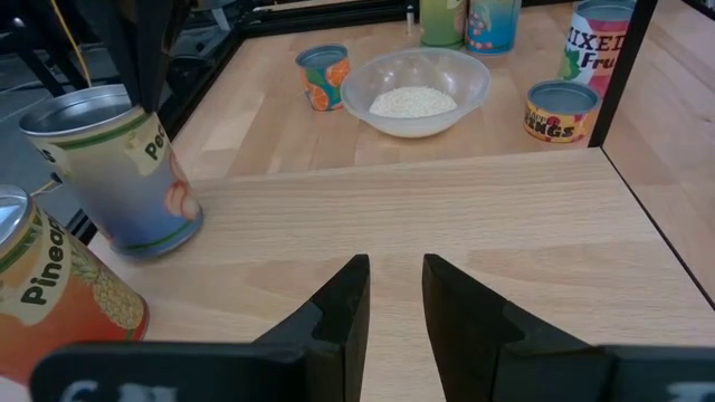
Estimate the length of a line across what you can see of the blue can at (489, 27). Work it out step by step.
Physical span ≈ 6.6 cm
Edges: (466, 27), (516, 27)
Span in pixels = 516 - 466 = 50 px
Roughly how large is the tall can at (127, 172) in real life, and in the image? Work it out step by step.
Physical span ≈ 11.8 cm
Edges: (67, 93), (181, 242)
Span in pixels = √((181 - 67)² + (242 - 93)²) = 188 px
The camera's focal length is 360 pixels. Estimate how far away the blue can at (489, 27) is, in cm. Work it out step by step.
Depth = focal length · physical span / span in pixels = 360 · 6.6 / 50 = 47.5 cm
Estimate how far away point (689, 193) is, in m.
0.293
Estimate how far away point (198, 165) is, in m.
0.413
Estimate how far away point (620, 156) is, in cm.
33.2
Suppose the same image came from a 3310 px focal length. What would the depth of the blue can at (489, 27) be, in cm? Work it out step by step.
Depth = focal length · physical span / span in pixels = 3310 · 6.6 / 50 = 436.9 cm
